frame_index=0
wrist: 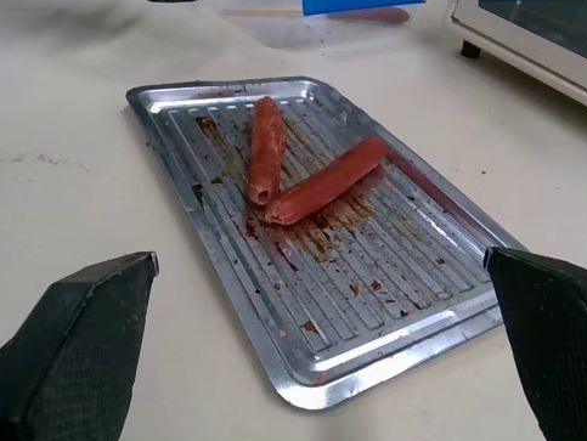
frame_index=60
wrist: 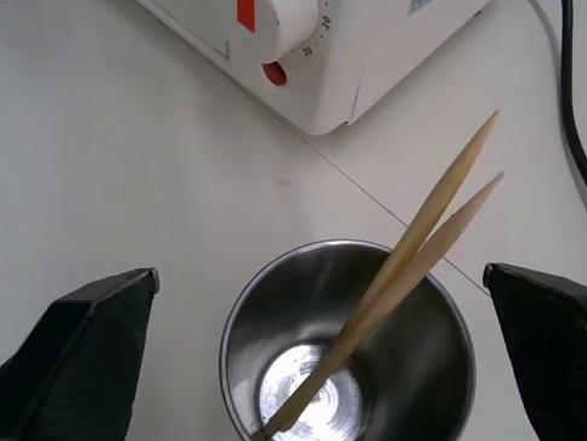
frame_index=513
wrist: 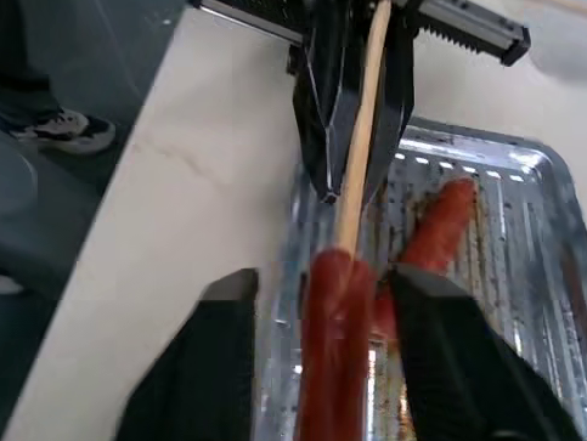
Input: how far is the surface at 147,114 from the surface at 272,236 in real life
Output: 91 millimetres
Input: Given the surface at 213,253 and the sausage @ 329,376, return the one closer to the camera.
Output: The sausage @ 329,376
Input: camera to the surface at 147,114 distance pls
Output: 236 millimetres
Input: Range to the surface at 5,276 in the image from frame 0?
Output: 175 millimetres
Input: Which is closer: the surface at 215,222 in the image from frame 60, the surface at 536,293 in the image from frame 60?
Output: The surface at 536,293 in the image from frame 60
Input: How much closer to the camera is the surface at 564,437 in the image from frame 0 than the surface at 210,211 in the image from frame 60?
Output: 162 millimetres
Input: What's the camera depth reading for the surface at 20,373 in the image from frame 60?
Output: 60 millimetres
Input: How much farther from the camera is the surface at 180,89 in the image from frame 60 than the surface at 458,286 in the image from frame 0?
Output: 53 millimetres
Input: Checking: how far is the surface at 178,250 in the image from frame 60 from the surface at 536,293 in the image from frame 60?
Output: 171 millimetres
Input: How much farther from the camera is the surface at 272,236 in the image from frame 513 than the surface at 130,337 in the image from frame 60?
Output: 118 millimetres
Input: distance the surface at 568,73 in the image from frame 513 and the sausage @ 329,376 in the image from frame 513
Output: 290 millimetres
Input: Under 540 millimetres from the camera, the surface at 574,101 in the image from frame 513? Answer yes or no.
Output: Yes
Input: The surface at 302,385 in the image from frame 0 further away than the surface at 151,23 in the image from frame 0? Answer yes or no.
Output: No
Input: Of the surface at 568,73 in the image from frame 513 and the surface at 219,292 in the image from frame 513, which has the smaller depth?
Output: The surface at 219,292 in the image from frame 513
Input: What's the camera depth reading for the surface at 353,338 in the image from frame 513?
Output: 95 millimetres
